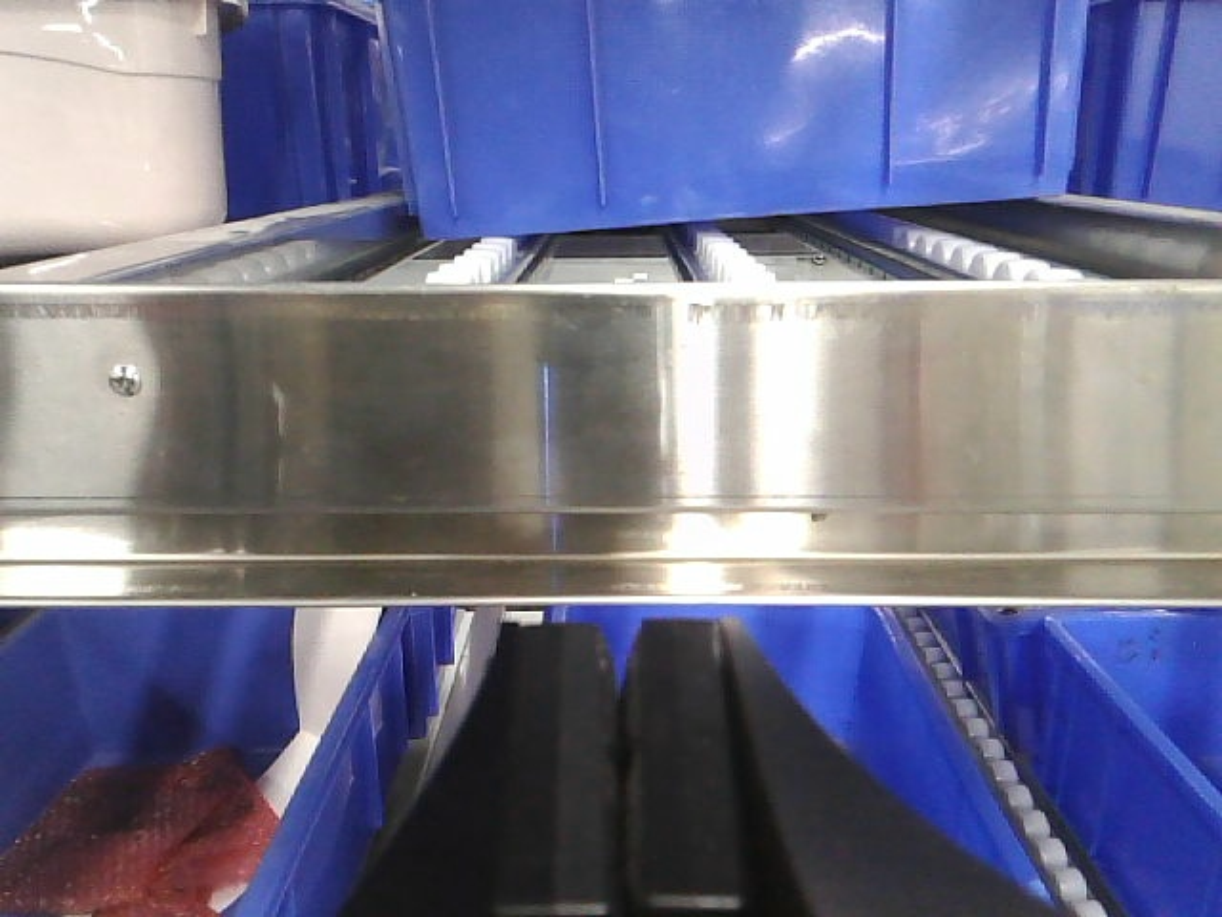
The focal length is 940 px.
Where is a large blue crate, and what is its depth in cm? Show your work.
Position in the image: (558, 113)
Endpoints: (403, 118), (1074, 118)
Size in pixels = 1074 - 403 = 671 px
Physical size ≈ 42.6 cm
Distance from the camera = focal length × physical size / size in pixels = 940 × 42.6 / 671 = 59.7 cm
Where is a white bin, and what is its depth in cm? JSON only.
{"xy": [111, 161], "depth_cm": 52.1}
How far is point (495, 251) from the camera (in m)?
0.557
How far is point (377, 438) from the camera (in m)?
0.265
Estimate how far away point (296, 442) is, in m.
0.266
